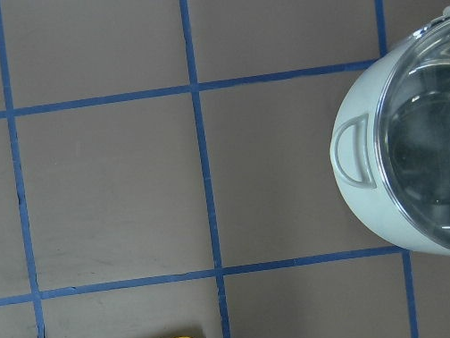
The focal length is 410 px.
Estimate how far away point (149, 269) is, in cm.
53.7
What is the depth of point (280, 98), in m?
0.529
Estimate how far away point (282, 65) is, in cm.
52.8
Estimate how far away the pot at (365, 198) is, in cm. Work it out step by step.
True size ≈ 21.7 cm
Opposite edges: (396, 46), (396, 245)
Size in the image = 245 - 46 = 199 px
Distance from the camera = focal length · true size / size in the image = 410 · 21.7 / 199 = 44.7 cm
